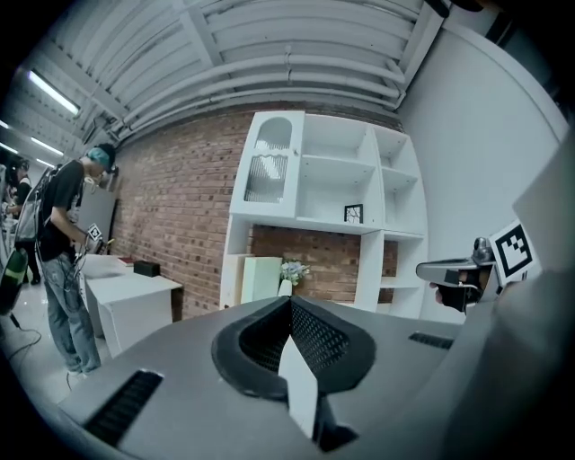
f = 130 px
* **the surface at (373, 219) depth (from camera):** 61.1cm
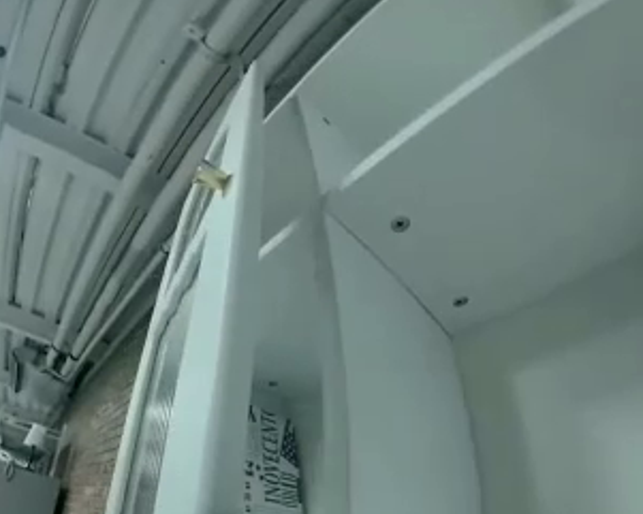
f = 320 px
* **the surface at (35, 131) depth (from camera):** 113.3cm
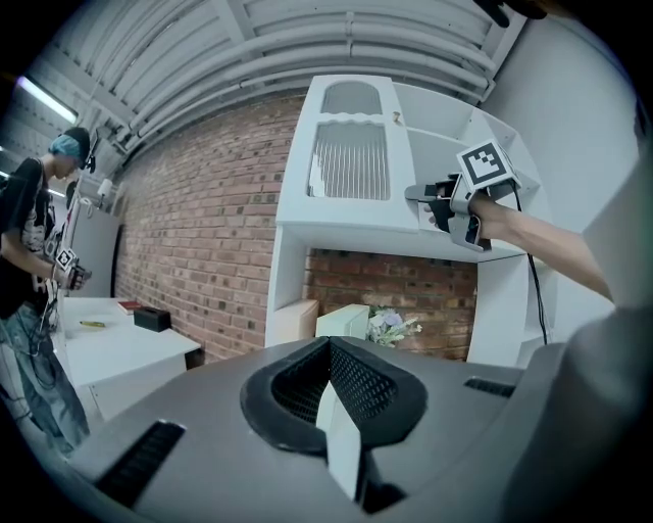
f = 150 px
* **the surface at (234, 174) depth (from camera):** 72.0cm
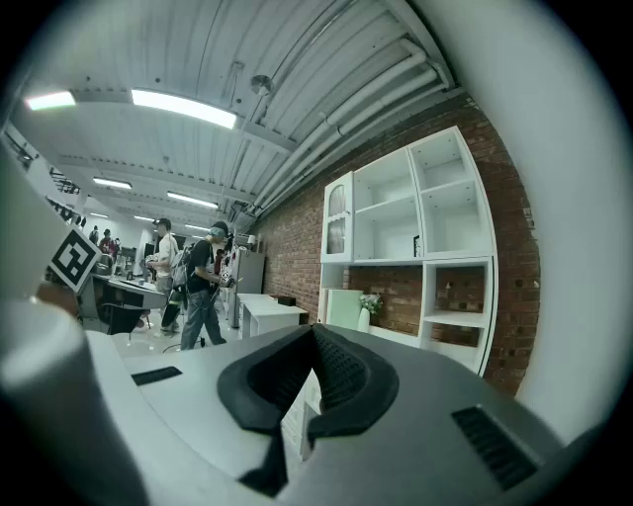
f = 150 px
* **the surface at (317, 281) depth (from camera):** 160.9cm
